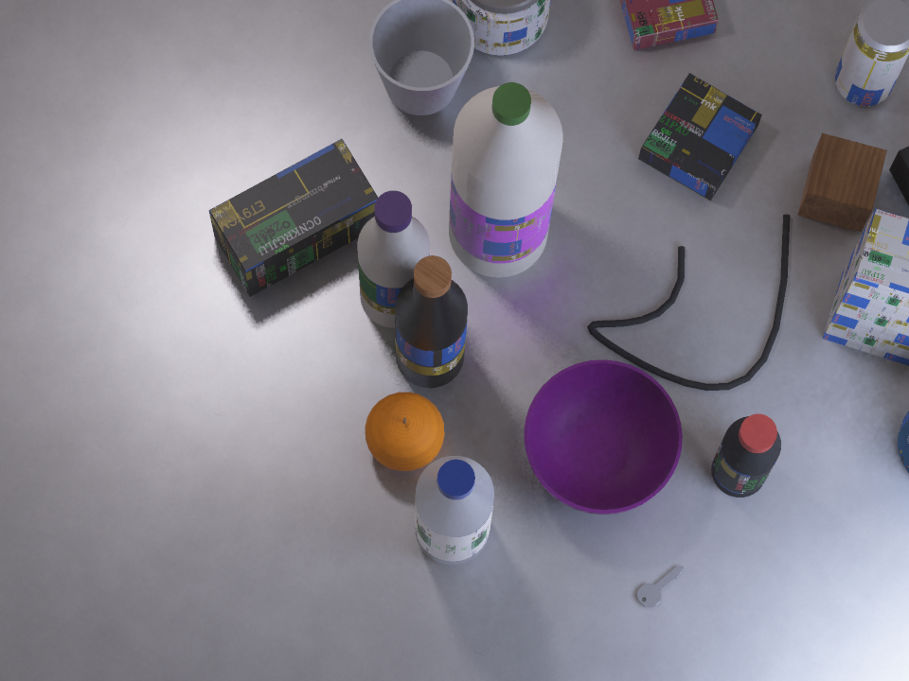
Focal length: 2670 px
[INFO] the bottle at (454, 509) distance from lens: 2.13 m
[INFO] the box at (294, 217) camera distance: 2.28 m
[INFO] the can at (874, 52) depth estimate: 2.28 m
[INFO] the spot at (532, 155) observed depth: 2.11 m
